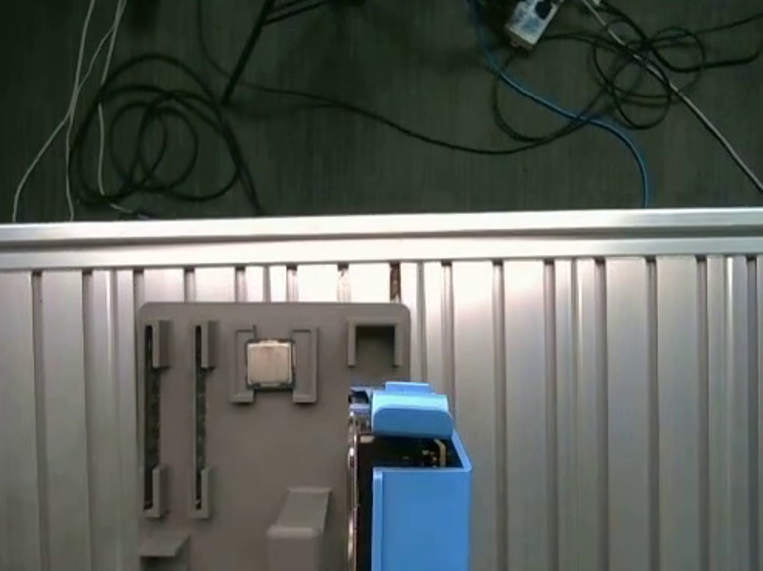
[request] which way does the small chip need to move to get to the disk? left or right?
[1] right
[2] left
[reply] 1
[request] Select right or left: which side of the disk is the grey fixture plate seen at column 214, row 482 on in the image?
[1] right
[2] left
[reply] 2
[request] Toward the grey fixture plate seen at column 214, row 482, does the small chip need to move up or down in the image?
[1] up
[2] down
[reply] 2
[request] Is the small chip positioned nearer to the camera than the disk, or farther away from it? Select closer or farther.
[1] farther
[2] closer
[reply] 1
